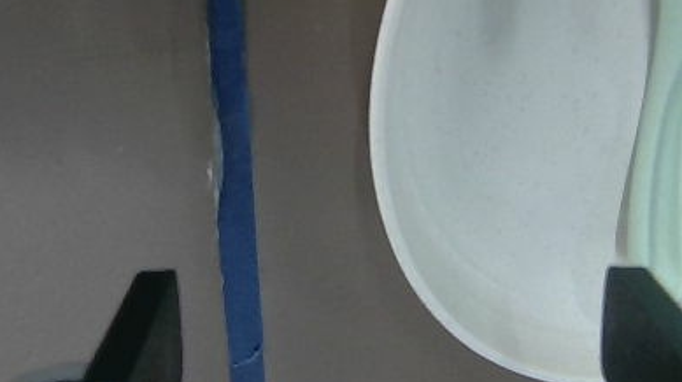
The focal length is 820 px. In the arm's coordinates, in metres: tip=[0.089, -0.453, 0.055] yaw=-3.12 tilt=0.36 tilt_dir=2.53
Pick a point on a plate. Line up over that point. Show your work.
Plate: at (516, 35)
Spot straight below the gripper: (315, 157)
Error right in the picture ≈ 0.056 m
Error up in the picture ≈ 0.027 m
Picture right, in the arm's axes = (cos(yaw), sin(yaw)) = (cos(-3.12), sin(-3.12)) = (-1.000, -0.022)
Picture up, in the arm's axes = (-sin(yaw), cos(yaw)) = (0.022, -1.000)
Move = error right × picture right + error up × picture up = 0.056 × (-1.000, -0.022) + 0.027 × (0.022, -1.000) = (-0.055, -0.028) m
Target = tip + move = (0.089, -0.453) + (-0.055, -0.028) = (0.034, -0.481) m
Distance to move = √((-0.055)² + (-0.028)²) = 0.062 m
Already lined up (within 0.02 m)? 0.062 ≥ 0.02, so no
